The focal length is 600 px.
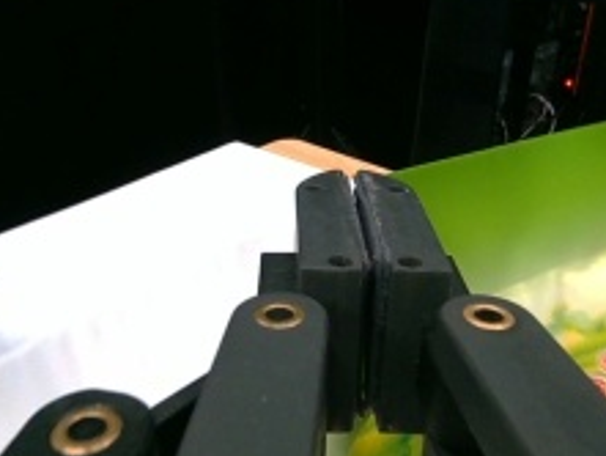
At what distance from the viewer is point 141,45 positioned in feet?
3.94

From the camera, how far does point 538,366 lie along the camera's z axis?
64mm

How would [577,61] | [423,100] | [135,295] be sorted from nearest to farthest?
1. [135,295]
2. [423,100]
3. [577,61]

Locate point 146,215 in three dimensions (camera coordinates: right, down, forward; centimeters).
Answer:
(-13.7, -1.1, 52.2)

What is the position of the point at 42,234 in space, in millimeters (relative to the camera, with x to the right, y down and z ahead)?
(-219, 5, 500)

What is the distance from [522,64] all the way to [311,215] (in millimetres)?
1803

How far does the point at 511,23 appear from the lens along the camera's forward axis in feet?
4.79

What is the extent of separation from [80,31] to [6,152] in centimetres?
26.1

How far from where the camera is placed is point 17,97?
1.04m

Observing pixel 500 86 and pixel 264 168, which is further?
pixel 500 86

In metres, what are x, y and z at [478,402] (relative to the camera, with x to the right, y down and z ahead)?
(0.018, 0.018, 0.062)

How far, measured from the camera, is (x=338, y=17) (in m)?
1.46

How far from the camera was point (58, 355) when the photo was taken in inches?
9.95

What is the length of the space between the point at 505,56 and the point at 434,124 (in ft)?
0.87

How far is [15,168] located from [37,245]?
27.24 inches

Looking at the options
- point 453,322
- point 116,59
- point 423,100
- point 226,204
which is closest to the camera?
point 453,322

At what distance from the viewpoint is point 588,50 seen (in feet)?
5.80

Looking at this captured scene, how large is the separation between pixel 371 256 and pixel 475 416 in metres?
0.03

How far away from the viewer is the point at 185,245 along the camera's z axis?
18.84 inches

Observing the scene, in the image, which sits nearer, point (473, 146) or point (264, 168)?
point (264, 168)

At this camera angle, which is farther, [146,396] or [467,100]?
[467,100]

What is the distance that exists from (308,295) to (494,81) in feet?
5.12

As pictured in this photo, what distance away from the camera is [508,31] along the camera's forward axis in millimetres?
1469
